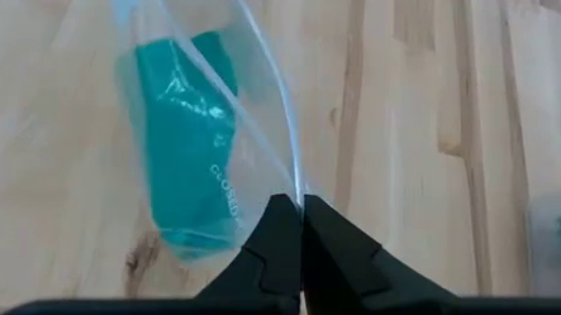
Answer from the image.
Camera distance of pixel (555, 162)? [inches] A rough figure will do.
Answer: 15 inches
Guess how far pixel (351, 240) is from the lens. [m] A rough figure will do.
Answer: 0.08 metres
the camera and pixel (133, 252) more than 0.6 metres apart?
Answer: Nope
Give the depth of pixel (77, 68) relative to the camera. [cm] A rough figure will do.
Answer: 28 centimetres
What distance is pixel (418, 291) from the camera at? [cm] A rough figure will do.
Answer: 6 centimetres
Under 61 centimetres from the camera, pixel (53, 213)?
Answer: Yep
